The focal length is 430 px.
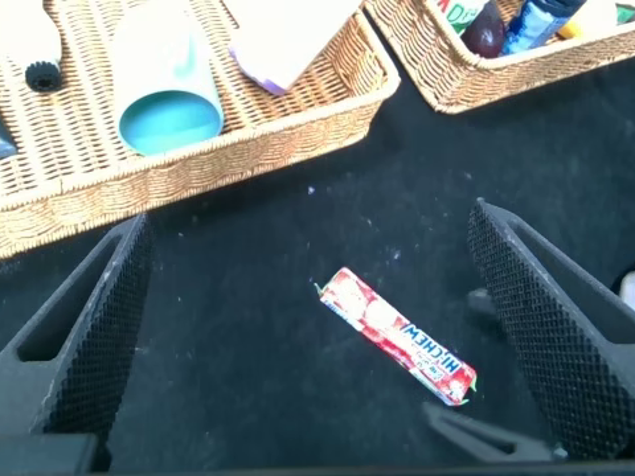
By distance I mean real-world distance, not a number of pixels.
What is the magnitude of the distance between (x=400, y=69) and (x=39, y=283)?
388 mm

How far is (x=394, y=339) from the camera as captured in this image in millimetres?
320

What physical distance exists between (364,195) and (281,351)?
0.507 feet

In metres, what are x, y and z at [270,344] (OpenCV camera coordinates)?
(-0.035, 0.078, 0.310)

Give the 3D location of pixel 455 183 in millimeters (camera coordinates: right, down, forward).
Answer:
(127, -51, 411)

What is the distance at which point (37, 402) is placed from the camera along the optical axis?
0.063 m

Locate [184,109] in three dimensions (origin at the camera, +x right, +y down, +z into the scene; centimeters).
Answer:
(-10.0, -9.7, 31.3)

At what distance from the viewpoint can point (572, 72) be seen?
0.501m

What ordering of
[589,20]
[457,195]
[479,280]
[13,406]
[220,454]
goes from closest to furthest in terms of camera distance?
[13,406], [220,454], [479,280], [457,195], [589,20]

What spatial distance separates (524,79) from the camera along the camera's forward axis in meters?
0.452

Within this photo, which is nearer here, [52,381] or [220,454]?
[52,381]

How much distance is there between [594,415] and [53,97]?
0.397 meters

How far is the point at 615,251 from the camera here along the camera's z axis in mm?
427

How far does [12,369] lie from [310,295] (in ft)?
0.886

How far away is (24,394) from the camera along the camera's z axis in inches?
2.53

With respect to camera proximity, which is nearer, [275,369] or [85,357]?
[85,357]

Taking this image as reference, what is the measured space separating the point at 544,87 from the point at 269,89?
1.045 feet

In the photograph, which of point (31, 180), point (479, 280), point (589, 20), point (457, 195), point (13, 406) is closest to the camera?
point (13, 406)

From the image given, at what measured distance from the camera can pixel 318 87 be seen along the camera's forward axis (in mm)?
408

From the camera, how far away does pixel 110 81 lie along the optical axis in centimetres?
35.3

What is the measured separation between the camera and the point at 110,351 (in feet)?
0.286

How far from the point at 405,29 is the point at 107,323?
17.28 inches

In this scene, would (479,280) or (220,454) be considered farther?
(479,280)
